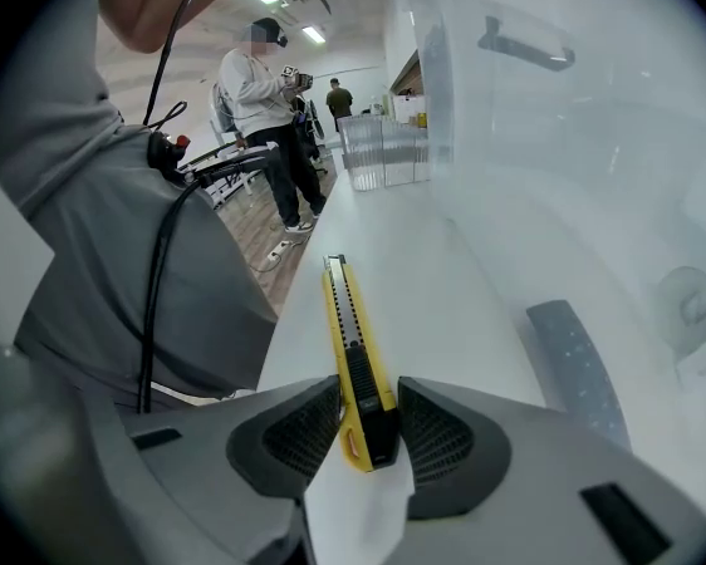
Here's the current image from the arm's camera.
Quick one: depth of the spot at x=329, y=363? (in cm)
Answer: 12.7
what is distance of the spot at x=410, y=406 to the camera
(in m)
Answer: 0.082
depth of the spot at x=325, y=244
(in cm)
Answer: 21.7
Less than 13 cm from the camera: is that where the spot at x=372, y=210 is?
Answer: nope
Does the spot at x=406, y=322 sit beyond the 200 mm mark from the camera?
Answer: nope
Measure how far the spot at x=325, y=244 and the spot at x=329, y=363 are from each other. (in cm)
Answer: 13.6
